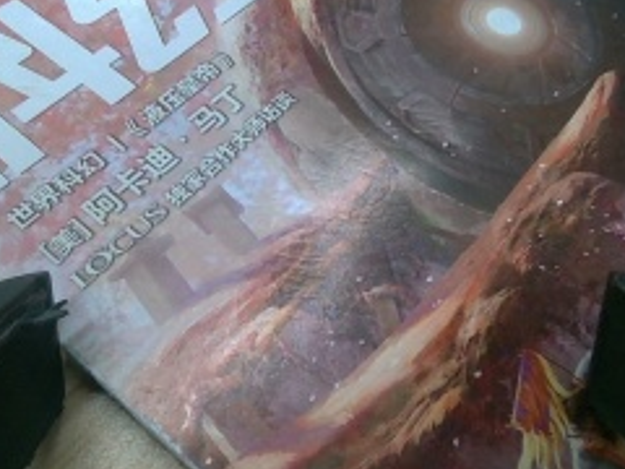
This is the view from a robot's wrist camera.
How much deeper does point (446, 105) sit in the image than the mag located at (339, 251)? (in cm)
Answer: 2.1 centimetres
Not the pixel distance, the real one: how far is point (108, 71) from the mag located at (339, 251)? (in cm)
Answer: 6.5 centimetres
Please tell me whether point (123, 306) or point (27, 381) is farther from the camera.
Answer: point (123, 306)
For this photo, is point (550, 11) or point (108, 71) closer to the camera?
Answer: point (108, 71)
